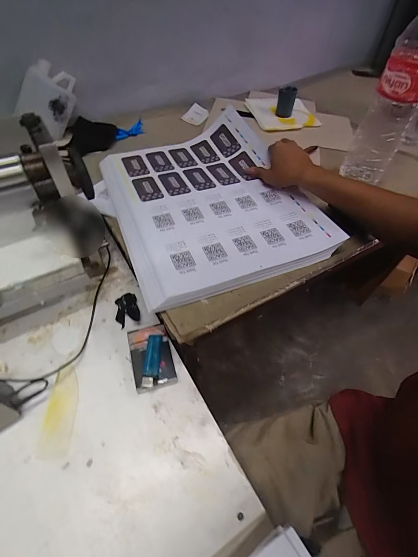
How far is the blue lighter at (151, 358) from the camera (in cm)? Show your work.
Endpoints: (156, 334), (149, 388)
Physical span ≈ 8.3 cm
Apparent span = √((156 − 149)² + (388 − 334)²) = 54 px
Focal length ≈ 280 px
Distance = focal length × physical span ÷ apparent span = 280 × 8.3 ÷ 54 = 43.0 cm
